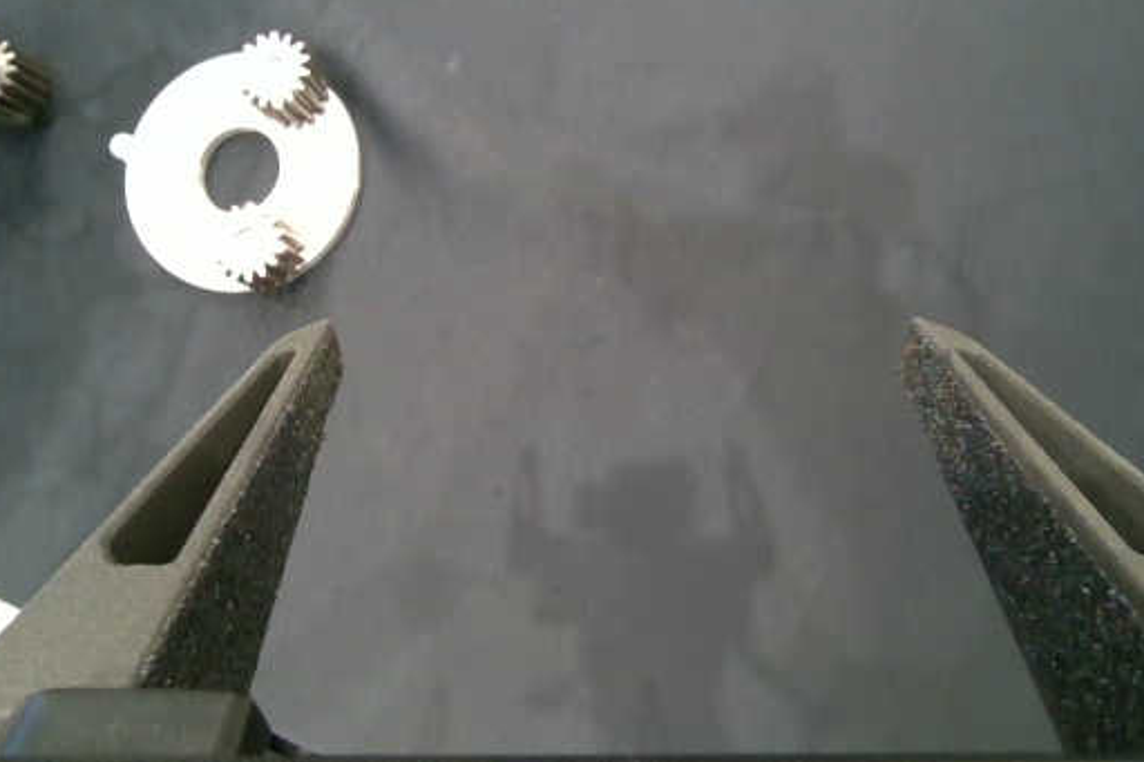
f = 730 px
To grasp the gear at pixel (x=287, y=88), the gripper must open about 4 cm.
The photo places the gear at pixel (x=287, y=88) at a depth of 38 cm.
